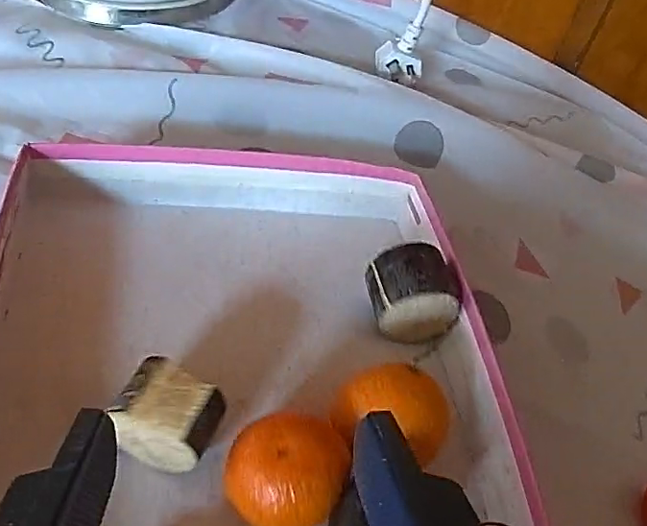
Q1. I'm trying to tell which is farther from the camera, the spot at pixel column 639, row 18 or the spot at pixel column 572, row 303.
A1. spot at pixel column 639, row 18

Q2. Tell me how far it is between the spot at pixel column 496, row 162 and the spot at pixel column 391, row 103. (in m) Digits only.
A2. 0.075

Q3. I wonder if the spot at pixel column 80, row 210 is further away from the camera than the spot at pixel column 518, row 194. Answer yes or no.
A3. no

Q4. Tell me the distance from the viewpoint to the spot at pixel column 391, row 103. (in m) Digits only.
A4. 0.331

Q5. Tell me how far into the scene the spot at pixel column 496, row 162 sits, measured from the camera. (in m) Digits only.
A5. 0.346

